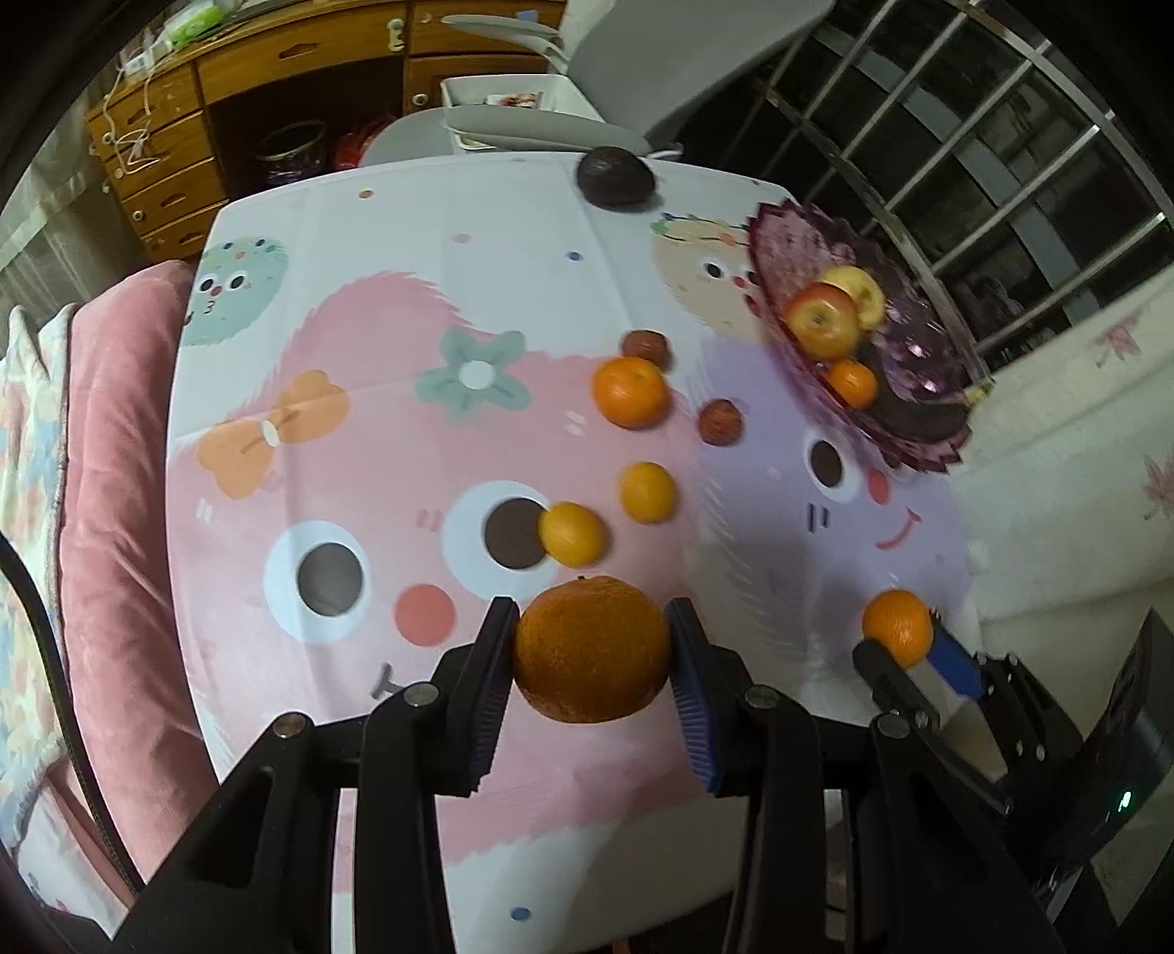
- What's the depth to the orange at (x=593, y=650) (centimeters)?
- 9.3 cm
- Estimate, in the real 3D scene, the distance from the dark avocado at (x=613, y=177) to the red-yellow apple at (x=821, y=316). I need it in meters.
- 0.207 m
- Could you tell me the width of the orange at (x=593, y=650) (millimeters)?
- 35 mm
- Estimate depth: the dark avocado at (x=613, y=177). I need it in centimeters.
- 31.1 cm
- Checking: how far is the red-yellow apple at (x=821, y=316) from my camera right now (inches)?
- 12.0 in
